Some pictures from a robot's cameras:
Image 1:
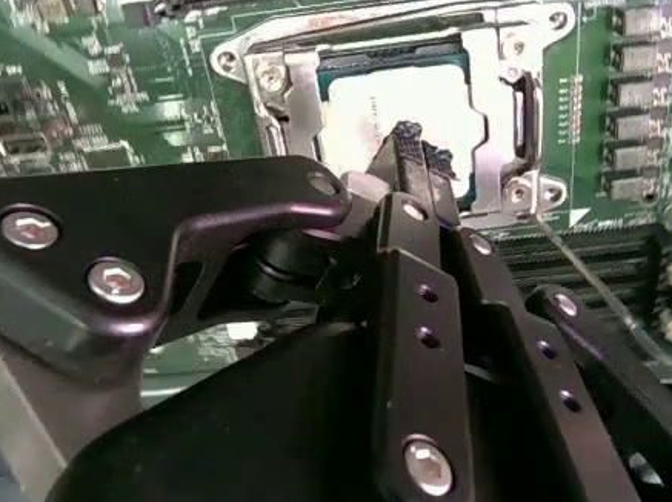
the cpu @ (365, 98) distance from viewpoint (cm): 17.1
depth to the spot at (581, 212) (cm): 19.8
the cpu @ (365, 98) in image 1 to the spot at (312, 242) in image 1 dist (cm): 7.6
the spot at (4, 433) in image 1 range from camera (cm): 7.3
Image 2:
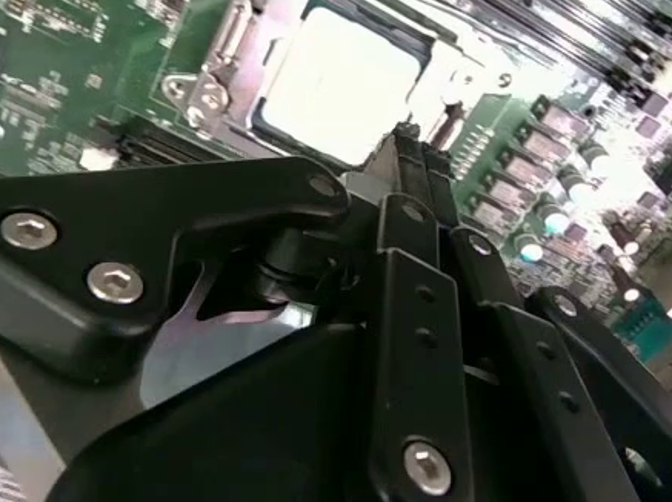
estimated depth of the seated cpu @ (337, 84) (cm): 19.1
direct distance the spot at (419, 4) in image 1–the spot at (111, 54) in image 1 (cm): 8.9
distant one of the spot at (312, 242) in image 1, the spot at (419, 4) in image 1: spot at (419, 4) in image 1
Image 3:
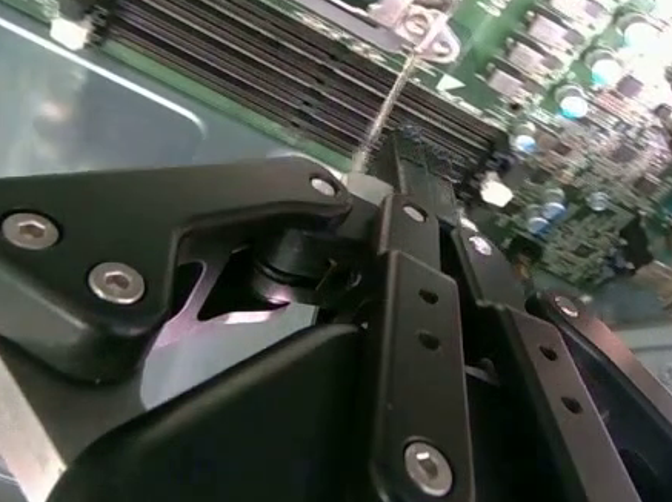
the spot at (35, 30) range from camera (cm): 20.6
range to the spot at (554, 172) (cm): 21.7
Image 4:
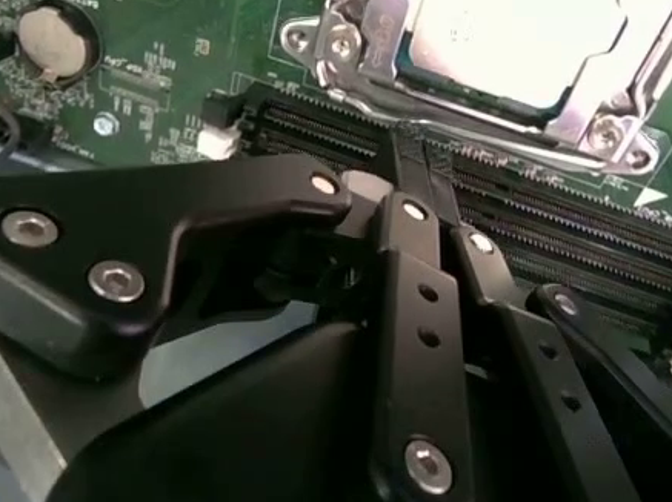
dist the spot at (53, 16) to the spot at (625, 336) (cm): 19.1
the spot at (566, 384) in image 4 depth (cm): 8.6
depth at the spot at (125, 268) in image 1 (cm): 7.6
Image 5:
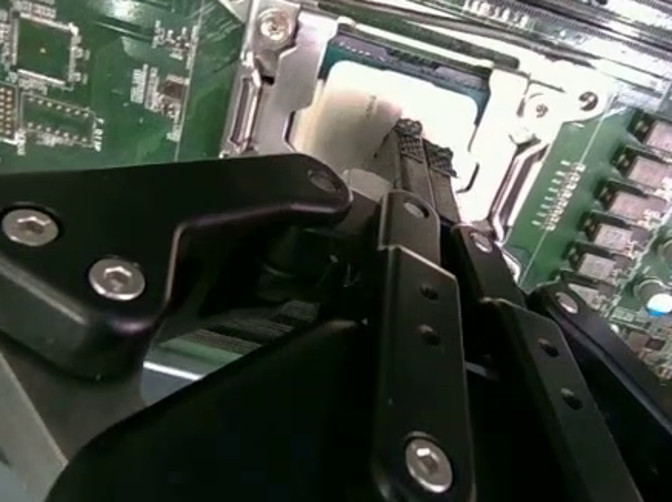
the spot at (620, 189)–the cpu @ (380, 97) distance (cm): 7.0
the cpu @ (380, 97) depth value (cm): 15.0
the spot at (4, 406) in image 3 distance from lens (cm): 7.2
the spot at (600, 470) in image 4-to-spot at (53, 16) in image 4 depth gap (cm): 9.0
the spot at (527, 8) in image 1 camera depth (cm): 16.1
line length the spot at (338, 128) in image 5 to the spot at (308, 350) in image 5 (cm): 8.7
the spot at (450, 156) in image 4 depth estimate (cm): 15.4
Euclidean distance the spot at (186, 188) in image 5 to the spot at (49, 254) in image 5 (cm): 2.6
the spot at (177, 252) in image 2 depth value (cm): 8.5
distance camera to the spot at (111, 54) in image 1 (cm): 17.4
